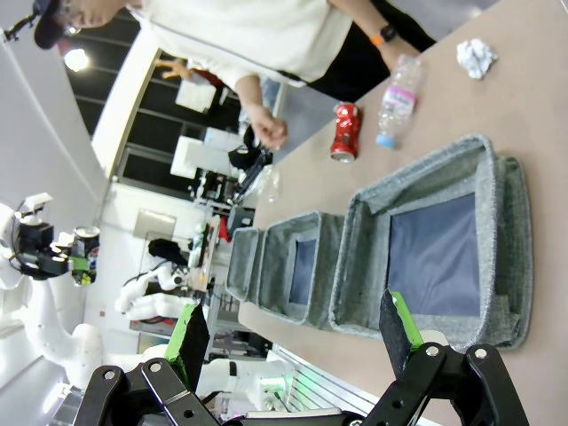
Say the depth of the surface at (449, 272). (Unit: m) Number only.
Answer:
0.38
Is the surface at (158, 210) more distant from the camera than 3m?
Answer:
yes
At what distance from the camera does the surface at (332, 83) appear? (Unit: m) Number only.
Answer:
0.84
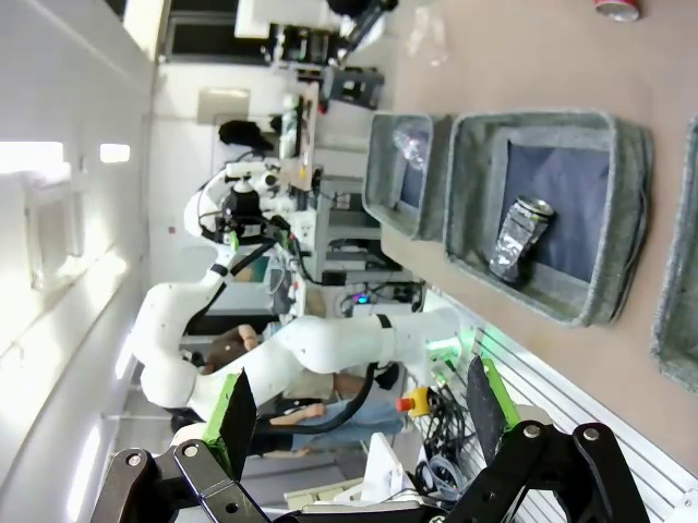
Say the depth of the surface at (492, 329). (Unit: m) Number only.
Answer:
0.81
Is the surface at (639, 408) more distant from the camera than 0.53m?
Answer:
no
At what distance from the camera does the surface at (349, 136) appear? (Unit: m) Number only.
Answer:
3.75
